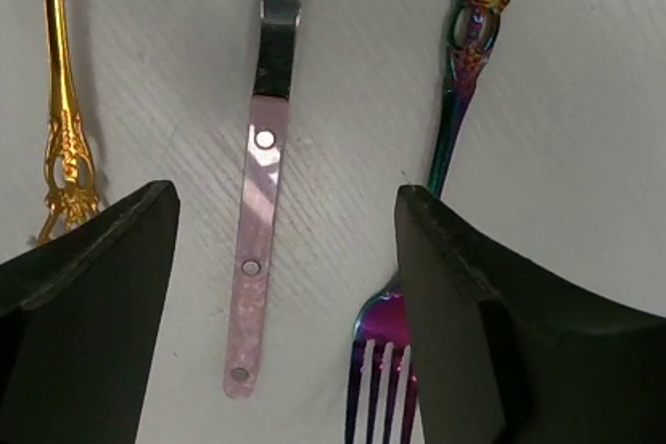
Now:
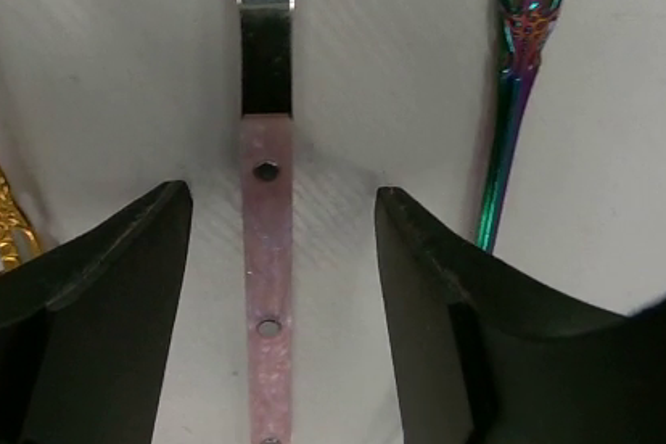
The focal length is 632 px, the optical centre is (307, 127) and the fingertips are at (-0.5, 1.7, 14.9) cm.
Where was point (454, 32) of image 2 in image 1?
[414, 57]
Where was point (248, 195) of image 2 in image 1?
[249, 159]
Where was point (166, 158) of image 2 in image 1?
[196, 121]
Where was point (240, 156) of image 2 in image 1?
[247, 128]
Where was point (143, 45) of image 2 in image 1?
[191, 36]
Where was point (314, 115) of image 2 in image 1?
[305, 104]
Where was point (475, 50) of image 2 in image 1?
[428, 72]
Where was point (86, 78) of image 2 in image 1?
[148, 54]
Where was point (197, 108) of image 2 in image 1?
[221, 87]
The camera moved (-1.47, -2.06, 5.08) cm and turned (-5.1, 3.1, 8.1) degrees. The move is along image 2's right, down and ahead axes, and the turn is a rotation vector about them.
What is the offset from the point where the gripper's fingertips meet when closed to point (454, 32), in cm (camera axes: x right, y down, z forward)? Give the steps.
Same point in image 1: (414, 57)
Lens distortion: small
Corrected for the turn = (414, 57) rotated by (5.1, -3.1, -8.1) degrees = (366, -12)
Disparity in x = 366 - 454 = -88 px
Pixels from centre = 366 - 307 = 59 px
Depth = (focal length * move right - pixels from centre * move ahead) / disparity = (632 * (-1.47) - 59 * 5.08) / (-88) = (-929.04 - 299.72) / (-88) = -1228.76 / (-88) = 14.0 cm
Right of the camera = (x - centre x) * depth / focal length = (454 - 307) * 14.0 / 632 = 3.3 cm
Down from the camera = (y - centre y) * depth / focal length = (32 - 127) * 14.0 / 632 = -2.1 cm
Offset = (right, down, depth) - fingertips = (3.3, -2.1, 14.0) - (-0.5, 1.7, 14.9) = (3.8, -3.8, -0.9) cm
Would the fingertips close on that exact spot? no
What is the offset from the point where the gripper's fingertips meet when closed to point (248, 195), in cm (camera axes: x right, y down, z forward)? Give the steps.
Same point in image 1: (249, 159)
Lens distortion: small
Corrected for the turn = (249, 159) rotated by (5.1, -3.1, -8.1) degrees = (216, 113)
Disparity in y = 113 - 195 = -82 px
Pixels from centre = 113 - 127 = -14 px
Depth = (focal length * move down - pixels from centre * move ahead) / disparity = (632 * (-2.06) - (-14) * 5.08) / (-82) = (-1301.92 - (-71.12)) / (-82) = -1230.8 / (-82) = 15.0 cm
Right of the camera = (x - centre x) * depth / focal length = (248 - 307) * 15.0 / 632 = -1.4 cm
Down from the camera = (y - centre y) * depth / focal length = (195 - 127) * 15.0 / 632 = 1.6 cm
Offset = (right, down, depth) - fingertips = (-1.4, 1.6, 15.0) - (-0.5, 1.7, 14.9) = (-0.9, -0.1, 0.1) cm
Would the fingertips close on that exact spot? yes
